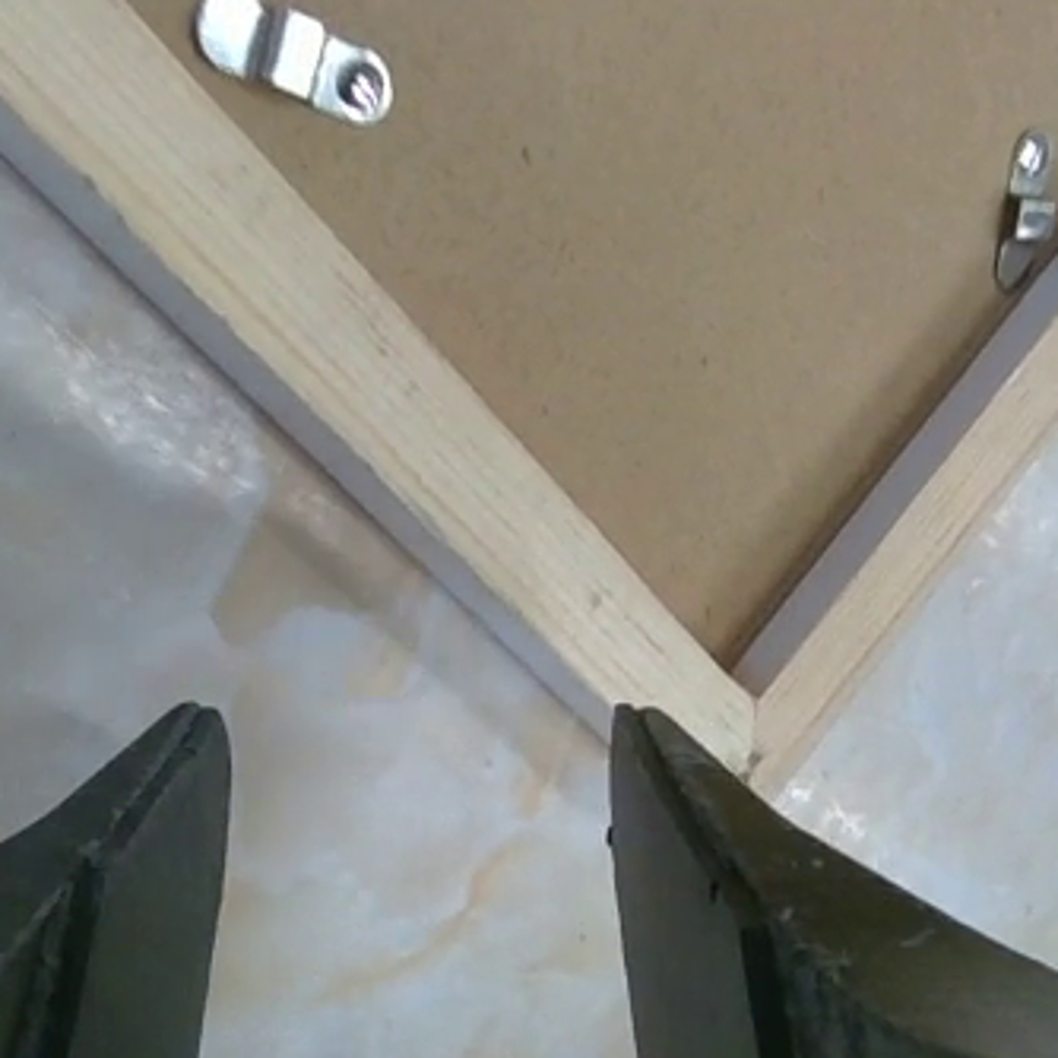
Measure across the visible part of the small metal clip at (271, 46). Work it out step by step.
Physical size ≈ 2.2 cm
Opposite edges: (198, 17), (389, 94)
Apparent size = √((389 - 198)² + (94 - 17)²) = 206 px
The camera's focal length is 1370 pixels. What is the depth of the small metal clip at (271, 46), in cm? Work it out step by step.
Distance from the camera = focal length × physical size / apparent size = 1370 × 2.2 / 206 = 14.6 cm
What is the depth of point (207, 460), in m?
0.16
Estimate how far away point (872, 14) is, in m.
0.18
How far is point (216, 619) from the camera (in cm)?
16.9
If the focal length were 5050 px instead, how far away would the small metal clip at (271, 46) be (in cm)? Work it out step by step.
Distance from the camera = focal length × physical size / apparent size = 5050 × 2.2 / 206 = 53.9 cm
